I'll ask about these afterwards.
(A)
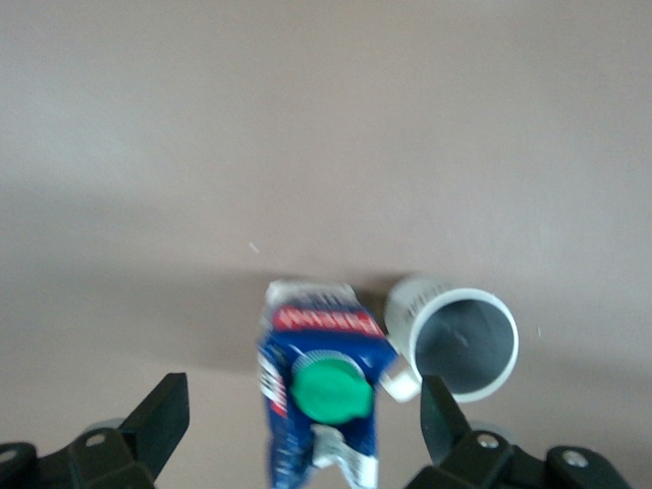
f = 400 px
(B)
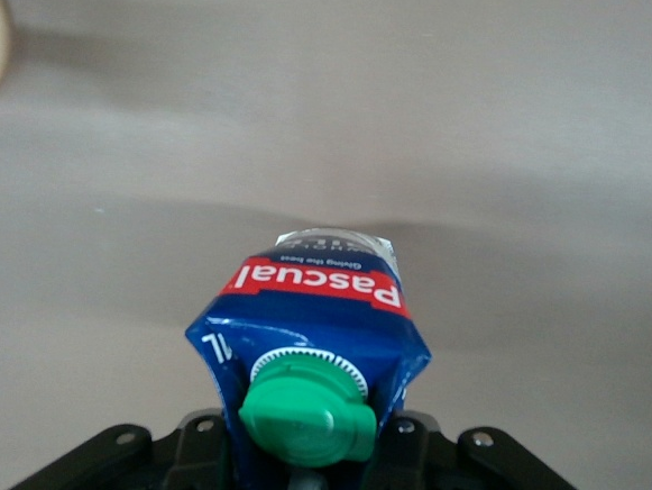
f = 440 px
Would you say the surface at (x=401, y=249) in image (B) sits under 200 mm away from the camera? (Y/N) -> N.
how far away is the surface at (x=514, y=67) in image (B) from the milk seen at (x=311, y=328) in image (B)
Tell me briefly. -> Approximately 283 mm.
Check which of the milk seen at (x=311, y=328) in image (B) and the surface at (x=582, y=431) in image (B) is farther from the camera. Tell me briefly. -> The surface at (x=582, y=431) in image (B) is the more distant one.
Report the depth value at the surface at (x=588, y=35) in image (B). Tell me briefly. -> It's roughly 301 mm from the lens.
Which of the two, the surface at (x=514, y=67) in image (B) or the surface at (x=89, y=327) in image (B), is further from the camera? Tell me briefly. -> The surface at (x=89, y=327) in image (B) is the farther one.
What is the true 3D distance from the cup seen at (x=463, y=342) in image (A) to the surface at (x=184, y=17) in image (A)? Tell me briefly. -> About 369 mm, straight-line.
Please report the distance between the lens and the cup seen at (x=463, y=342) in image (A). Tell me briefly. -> The camera is 342 mm from the cup seen at (x=463, y=342) in image (A).
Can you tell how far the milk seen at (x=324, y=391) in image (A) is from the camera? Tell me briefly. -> The depth is 211 mm.
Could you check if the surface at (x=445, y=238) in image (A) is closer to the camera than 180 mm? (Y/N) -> N.
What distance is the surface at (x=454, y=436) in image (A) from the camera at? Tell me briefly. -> About 114 mm.
